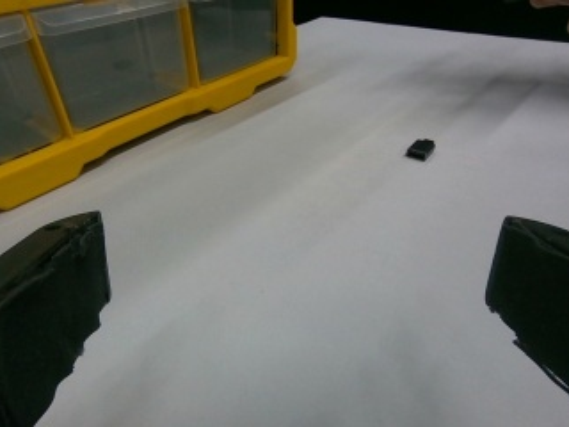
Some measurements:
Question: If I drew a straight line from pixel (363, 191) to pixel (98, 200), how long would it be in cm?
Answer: about 17.5 cm

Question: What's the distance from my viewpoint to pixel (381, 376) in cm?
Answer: about 15.3 cm

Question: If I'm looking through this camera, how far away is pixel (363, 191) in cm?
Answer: about 25.4 cm

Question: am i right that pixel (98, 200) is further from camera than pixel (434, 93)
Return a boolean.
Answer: false

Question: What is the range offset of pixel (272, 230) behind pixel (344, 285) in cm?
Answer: about 3.3 cm

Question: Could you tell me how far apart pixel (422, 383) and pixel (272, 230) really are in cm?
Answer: about 10.9 cm

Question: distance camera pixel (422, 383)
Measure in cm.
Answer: about 15.1 cm

